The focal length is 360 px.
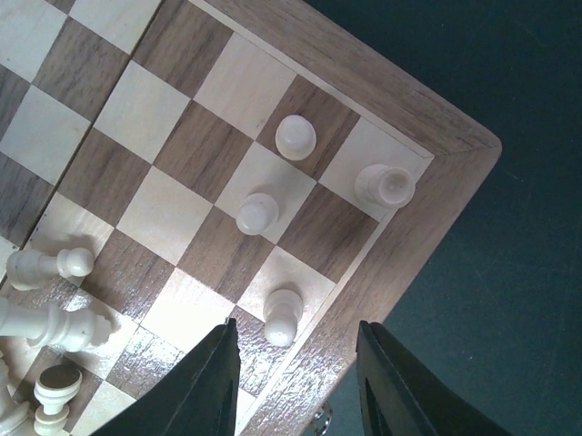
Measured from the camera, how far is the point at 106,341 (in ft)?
0.484

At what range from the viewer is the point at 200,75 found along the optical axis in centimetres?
13.8

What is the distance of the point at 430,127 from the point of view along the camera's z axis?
0.138 metres

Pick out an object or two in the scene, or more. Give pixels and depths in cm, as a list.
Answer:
- cream rook (385, 184): 11.1 cm

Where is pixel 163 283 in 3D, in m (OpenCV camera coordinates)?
(-0.052, 0.027, 0.148)

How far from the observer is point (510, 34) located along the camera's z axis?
15.7 centimetres

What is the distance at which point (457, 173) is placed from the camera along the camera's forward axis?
139 mm

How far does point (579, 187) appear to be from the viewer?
0.534 feet

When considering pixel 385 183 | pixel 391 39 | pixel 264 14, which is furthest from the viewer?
pixel 391 39

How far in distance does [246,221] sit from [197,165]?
0.040 metres

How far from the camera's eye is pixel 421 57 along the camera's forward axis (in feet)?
0.520

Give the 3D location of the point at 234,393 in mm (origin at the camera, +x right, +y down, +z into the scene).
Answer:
(-13, 43, 87)

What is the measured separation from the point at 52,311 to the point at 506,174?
0.654 feet

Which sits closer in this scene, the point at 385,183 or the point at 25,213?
the point at 385,183

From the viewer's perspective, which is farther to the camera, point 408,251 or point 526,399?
point 526,399

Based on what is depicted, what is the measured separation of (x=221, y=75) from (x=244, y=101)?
0.043 ft

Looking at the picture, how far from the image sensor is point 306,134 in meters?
0.114

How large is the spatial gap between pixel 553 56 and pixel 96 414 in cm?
25.8
